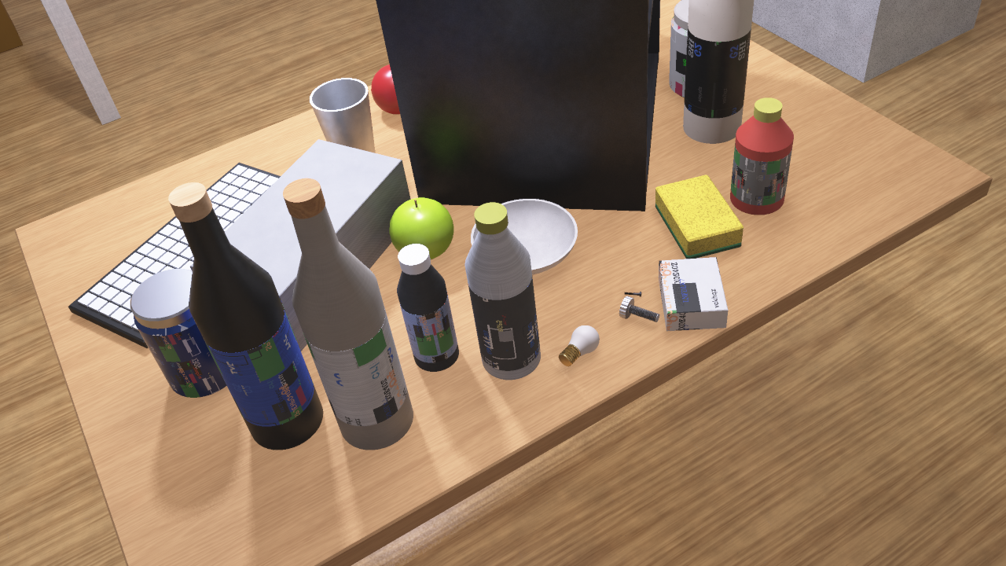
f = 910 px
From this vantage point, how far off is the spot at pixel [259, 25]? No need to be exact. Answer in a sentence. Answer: Its depth is about 300 cm.
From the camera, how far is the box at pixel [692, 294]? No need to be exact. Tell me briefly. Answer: Close to 97 cm.
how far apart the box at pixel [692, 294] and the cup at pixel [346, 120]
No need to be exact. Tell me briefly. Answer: Close to 49 cm.
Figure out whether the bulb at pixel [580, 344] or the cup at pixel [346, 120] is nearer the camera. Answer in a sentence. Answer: The bulb is closer to the camera.
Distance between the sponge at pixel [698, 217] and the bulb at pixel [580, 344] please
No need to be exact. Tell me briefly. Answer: Straight line: 23 cm.
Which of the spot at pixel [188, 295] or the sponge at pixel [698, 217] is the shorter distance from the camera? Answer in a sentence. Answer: The spot at pixel [188, 295] is closer.
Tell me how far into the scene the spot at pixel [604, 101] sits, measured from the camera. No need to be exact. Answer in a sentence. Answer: The depth is 101 cm.
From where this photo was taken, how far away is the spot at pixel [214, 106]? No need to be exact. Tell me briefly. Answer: Somewhere near 268 cm.
